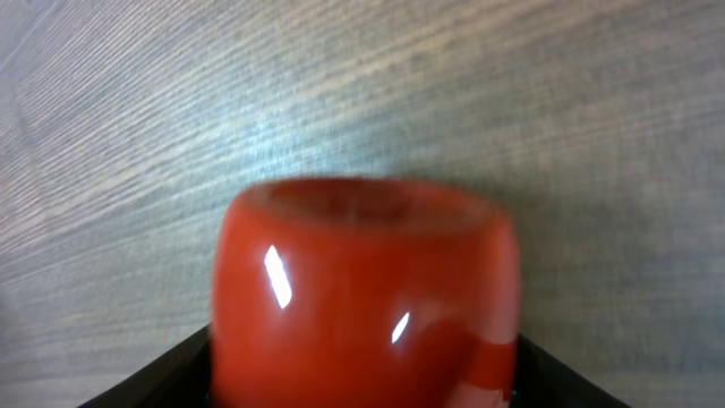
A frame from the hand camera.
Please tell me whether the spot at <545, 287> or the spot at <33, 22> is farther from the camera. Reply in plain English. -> The spot at <33, 22> is the more distant one.
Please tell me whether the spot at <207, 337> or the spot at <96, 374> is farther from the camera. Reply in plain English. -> The spot at <96, 374> is the more distant one.
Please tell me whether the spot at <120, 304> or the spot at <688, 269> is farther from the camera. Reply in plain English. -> The spot at <120, 304> is the more distant one.
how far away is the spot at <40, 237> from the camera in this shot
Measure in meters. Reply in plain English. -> It's roughly 0.208 m from the lens.
